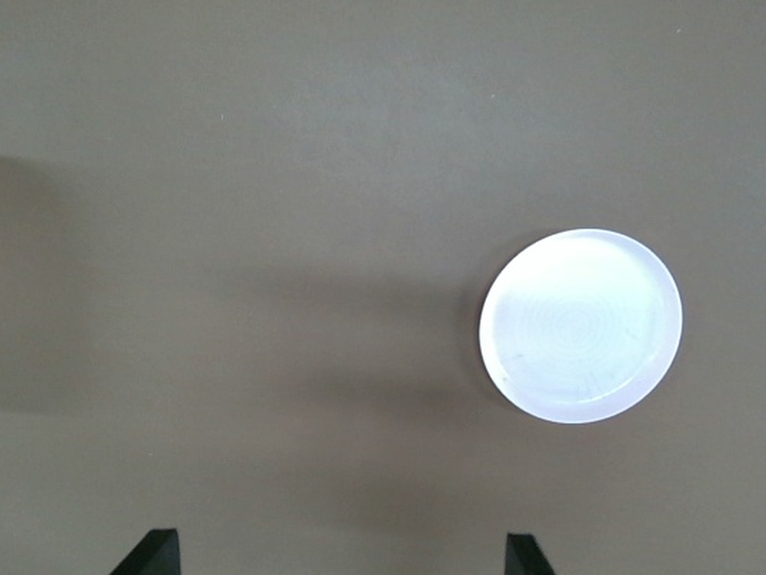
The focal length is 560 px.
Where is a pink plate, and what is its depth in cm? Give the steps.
Location: (582, 325)
Opposite edges: (507, 399), (653, 253)
Span in the image = √((653 − 507)² + (399 − 253)²) = 206 px
True span ≈ 18.6 cm
Distance from the camera = focal length × true span ÷ span in the image = 560 × 18.6 ÷ 206 = 50.6 cm
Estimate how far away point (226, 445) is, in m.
0.579
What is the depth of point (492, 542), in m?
0.593
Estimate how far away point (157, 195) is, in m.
0.517
